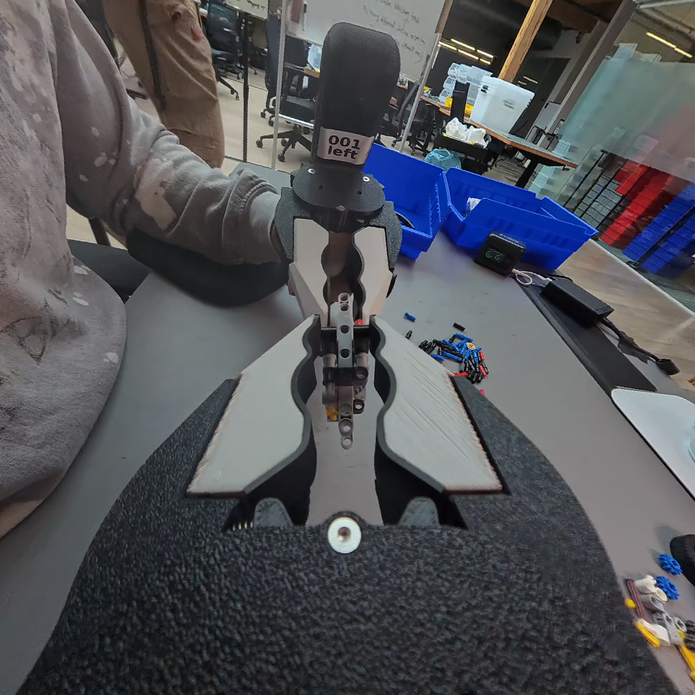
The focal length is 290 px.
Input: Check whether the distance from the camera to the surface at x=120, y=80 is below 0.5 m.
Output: Yes
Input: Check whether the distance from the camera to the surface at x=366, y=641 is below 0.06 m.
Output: Yes
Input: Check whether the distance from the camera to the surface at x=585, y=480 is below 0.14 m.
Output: No
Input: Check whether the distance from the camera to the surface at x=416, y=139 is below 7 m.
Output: Yes
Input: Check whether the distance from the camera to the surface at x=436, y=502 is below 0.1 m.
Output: Yes
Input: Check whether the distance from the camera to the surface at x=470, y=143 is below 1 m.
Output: No
